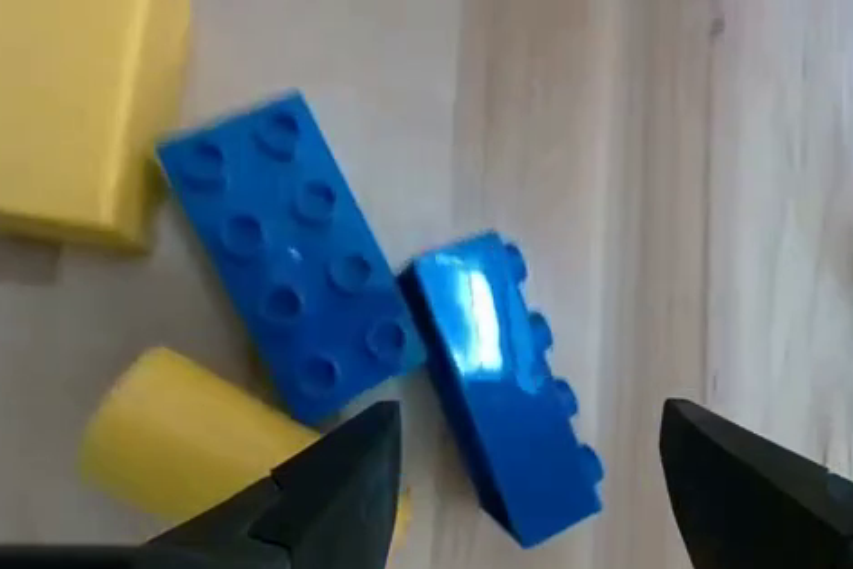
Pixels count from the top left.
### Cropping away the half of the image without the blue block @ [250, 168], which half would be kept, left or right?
left

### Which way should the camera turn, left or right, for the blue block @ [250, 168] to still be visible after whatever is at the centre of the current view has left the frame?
left

